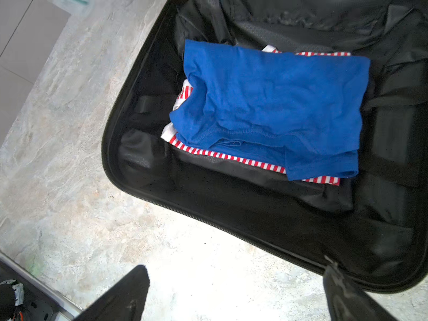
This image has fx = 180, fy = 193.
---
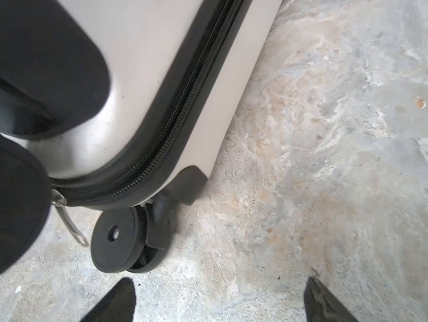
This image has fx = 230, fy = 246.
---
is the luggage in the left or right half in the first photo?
right
